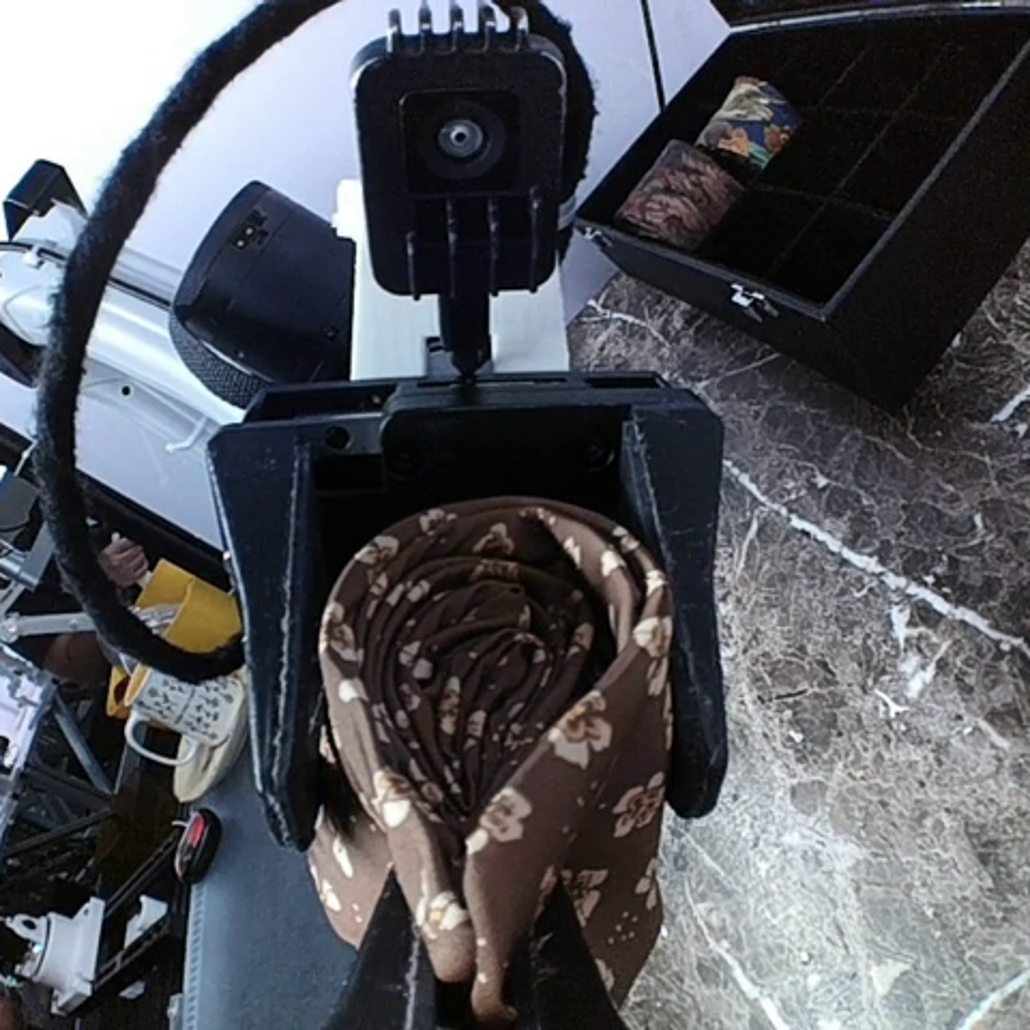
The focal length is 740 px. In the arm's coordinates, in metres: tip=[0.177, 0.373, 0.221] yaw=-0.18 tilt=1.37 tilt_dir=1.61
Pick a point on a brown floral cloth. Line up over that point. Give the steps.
Brown floral cloth: at (496, 631)
Where the gripper would land: (924, 966)
Error right in the picture: about 0.017 m, ignoring height (the point only appears left of the landing spot because of the viewpoint)
Error up in the picture: about 0.031 m
Picture right, in the arm's axes = (cos(yaw), sin(yaw)) = (cos(-0.18), sin(-0.18)) = (0.984, -0.179)
Picture up, in the arm's axes = (-sin(yaw), cos(yaw)) = (0.179, 0.984)
Move = error right * picture right + error up * picture up = 0.017 * (0.984, -0.179) + 0.031 * (0.179, 0.984) = (0.022, 0.027) m
Target = tip + move = (0.177, 0.373) + (0.022, 0.027) = (0.199, 0.400) m
Distance to move = sqrt(0.022^2 + 0.027^2) = 0.035 m
Already lined up (within 0.02 m)? 0.035 >= 0.02, so no
